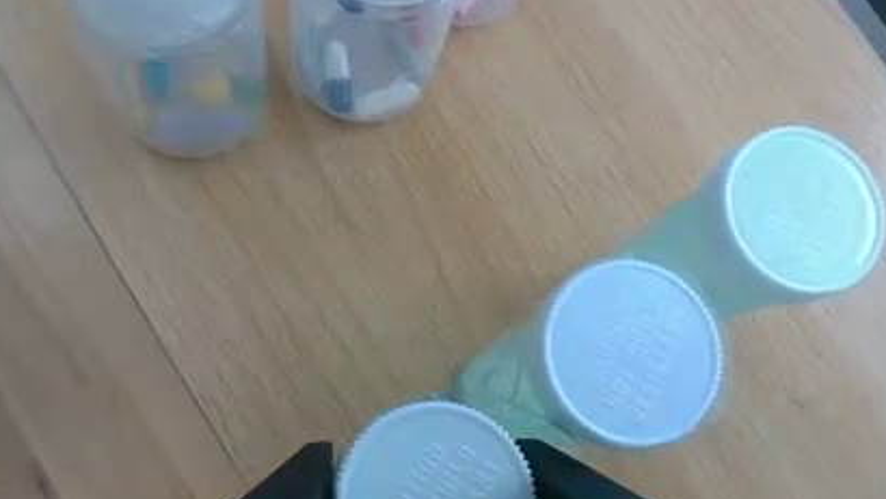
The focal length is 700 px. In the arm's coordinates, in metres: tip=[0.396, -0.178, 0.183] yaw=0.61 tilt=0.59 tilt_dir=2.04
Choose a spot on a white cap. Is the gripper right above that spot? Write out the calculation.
White cap: at (433, 487)
Going straight down, the gripper lands at: (436, 467)
Offset right in the picture ≈ -0.004 m
Offset up in the picture ≈ -0.004 m
Picture right, in the arm's axes = (cos(yaw), sin(yaw)) = (cos(0.61), sin(0.61)) = (0.820, 0.573)
Picture up, in the arm's axes = (-sin(yaw), cos(yaw)) = (-0.573, 0.820)
Move = offset right * picture right + offset up * picture up = -0.004 * (0.820, 0.573) + (-0.004) * (-0.573, 0.820) = (-0.001, -0.006) m
Target = tip + move = (0.396, -0.178) + (-0.001, -0.006) = (0.395, -0.184) m
Length of the move = sqrt((-0.001)^2 + (-0.006)^2) = 0.006 m
Lined up (within 0.02 m)? 0.006 < 0.02, so yes
